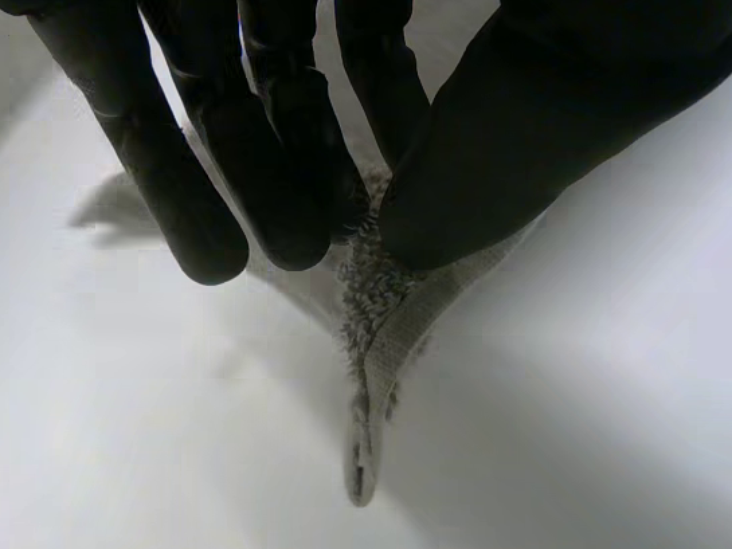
depth reading for pixel x=57, y=461 (mm)	380
pixel x=222, y=450 depth estimate (mm)	339
measured depth of pixel x=559, y=493 (mm)	264
lens-to-pixel x=108, y=300 distance (mm)	415
pixel x=559, y=451 range from camera (mm)	270
straight-line distance pixel x=108, y=300 to pixel x=153, y=258 (mm)	49
pixel x=153, y=258 z distance from camera (mm)	418
